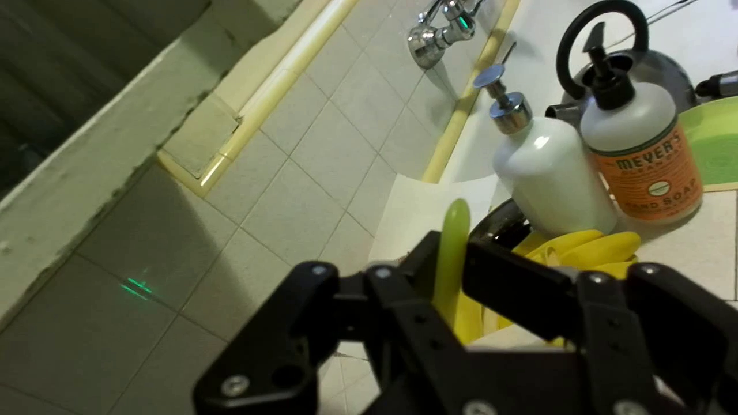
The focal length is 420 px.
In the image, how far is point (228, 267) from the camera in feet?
1.505

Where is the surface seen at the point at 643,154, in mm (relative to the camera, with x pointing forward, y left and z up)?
(329, -211, 43)

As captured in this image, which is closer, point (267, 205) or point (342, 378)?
point (342, 378)

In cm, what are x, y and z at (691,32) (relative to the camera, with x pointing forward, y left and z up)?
(76.8, -57.9, 32.1)

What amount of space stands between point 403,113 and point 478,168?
0.148m

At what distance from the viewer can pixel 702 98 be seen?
0.661 meters

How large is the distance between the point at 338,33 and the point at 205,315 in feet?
1.348

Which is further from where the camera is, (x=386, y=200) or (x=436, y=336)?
(x=386, y=200)

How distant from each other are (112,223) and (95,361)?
122 mm

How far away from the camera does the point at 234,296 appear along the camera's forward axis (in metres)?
0.460

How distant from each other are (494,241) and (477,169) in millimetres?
247

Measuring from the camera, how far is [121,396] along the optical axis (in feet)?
1.254

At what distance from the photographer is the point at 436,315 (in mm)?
98

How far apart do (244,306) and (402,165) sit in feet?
1.060

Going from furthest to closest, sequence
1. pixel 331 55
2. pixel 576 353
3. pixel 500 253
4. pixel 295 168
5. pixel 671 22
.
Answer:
pixel 671 22, pixel 331 55, pixel 295 168, pixel 500 253, pixel 576 353

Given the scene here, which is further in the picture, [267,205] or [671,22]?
[671,22]

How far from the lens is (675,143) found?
32.8 cm

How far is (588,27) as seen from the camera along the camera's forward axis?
0.777 m

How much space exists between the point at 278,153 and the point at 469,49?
1.617ft

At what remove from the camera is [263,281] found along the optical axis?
485 millimetres

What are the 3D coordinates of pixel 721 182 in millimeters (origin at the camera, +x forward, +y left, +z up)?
(496, -409, 32)

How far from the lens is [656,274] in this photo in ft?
0.380

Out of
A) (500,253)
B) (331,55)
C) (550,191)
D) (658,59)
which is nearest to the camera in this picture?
(500,253)
